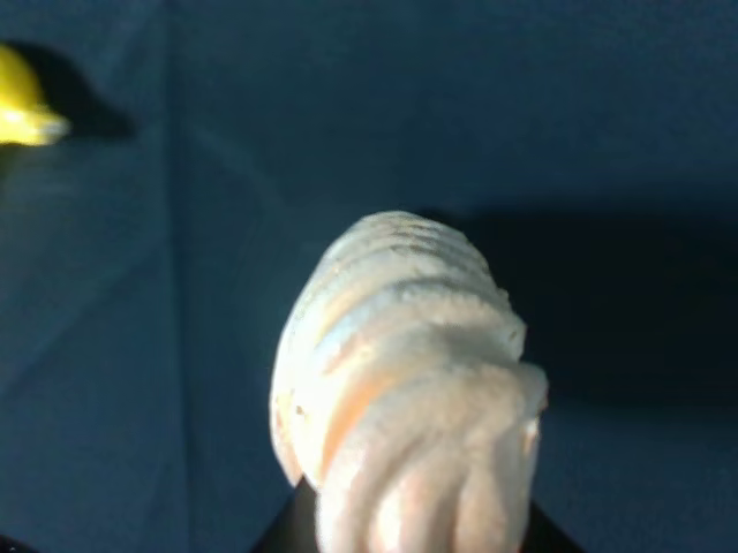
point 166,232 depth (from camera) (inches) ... 9.9
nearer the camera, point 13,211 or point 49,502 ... point 13,211
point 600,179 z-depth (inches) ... 7.3
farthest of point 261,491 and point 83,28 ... point 261,491
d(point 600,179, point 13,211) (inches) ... 8.7
